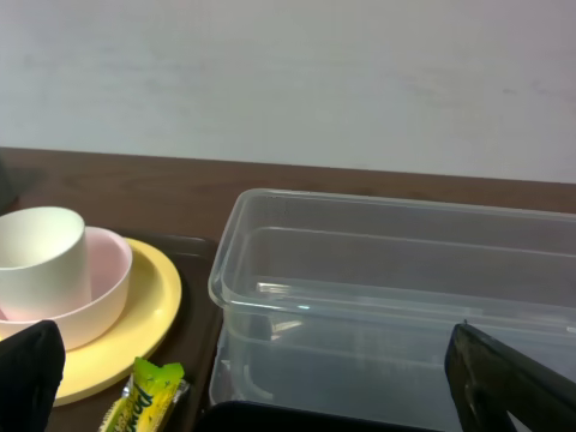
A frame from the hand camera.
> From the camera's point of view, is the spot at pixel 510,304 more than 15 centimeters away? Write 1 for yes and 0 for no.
1
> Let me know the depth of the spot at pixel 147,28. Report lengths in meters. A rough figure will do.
Approximately 0.52 meters.
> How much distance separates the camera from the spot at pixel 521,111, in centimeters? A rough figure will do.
Maybe 57 centimeters.
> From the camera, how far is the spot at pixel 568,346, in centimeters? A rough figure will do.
Close to 20 centimeters.
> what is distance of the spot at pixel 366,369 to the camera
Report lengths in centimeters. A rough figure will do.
That's 23 centimeters.
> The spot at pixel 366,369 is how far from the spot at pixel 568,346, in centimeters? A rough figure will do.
Roughly 10 centimeters.
